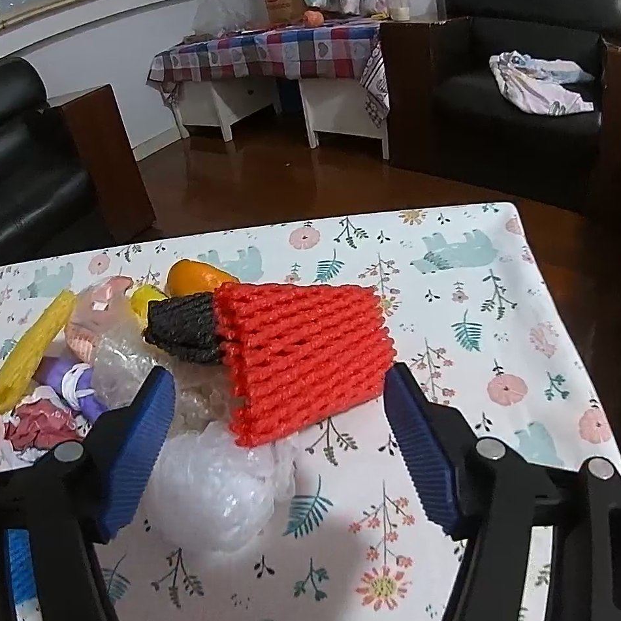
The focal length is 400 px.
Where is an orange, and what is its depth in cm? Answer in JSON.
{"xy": [187, 278], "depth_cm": 26.9}
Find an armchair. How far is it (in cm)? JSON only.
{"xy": [452, 125], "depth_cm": 112.6}
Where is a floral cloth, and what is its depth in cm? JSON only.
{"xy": [343, 585], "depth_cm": 12.8}
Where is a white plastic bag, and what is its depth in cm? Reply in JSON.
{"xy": [213, 493], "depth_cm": 13.0}
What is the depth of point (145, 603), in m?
0.13
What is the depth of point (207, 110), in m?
1.92
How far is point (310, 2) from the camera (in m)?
1.41
